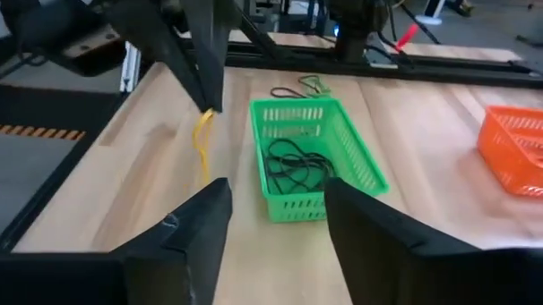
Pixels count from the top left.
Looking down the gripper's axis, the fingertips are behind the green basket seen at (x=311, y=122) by 26.6 centimetres.
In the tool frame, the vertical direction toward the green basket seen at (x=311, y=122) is down.
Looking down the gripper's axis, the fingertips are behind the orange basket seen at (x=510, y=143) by 20.7 centimetres.
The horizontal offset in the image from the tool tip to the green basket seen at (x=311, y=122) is 6.1 centimetres to the right.
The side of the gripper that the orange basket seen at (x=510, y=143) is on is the right.
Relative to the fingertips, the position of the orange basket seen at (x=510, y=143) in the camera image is higher.
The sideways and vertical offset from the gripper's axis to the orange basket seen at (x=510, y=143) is 27.6 centimetres to the right and 6.0 centimetres down.
